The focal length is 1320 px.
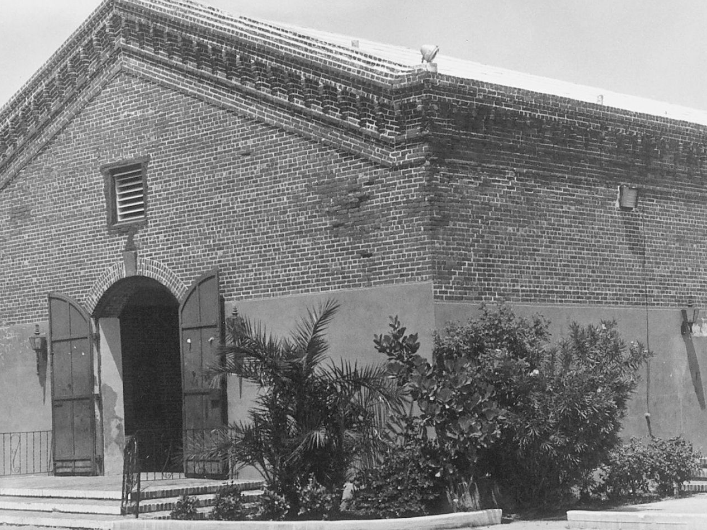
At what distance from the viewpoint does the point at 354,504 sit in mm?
16580

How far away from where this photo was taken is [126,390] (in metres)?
22.6

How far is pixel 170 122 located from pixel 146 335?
13.6ft

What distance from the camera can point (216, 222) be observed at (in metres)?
20.6

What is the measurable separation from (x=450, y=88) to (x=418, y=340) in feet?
11.6

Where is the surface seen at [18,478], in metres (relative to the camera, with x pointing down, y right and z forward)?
(3.61, -5.67, 22.40)

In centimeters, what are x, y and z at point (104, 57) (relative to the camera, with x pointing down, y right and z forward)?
(-356, -427, 2264)

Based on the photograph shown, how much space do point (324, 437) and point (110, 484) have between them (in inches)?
213

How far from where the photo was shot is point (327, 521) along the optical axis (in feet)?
50.3

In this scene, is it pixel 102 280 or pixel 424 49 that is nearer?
pixel 424 49

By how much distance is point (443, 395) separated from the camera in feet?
54.1

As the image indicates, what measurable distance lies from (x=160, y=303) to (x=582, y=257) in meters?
7.85

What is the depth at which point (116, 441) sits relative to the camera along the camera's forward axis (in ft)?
72.9

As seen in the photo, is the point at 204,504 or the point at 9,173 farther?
the point at 9,173

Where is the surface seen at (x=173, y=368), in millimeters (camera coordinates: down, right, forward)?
(1855, -3216, 23626)

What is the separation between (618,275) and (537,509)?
483 centimetres

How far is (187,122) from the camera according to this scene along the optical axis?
21082mm

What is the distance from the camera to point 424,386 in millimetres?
16734

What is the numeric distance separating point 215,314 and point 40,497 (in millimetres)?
3746

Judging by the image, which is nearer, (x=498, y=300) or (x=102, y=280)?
(x=498, y=300)

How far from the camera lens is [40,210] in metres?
23.3
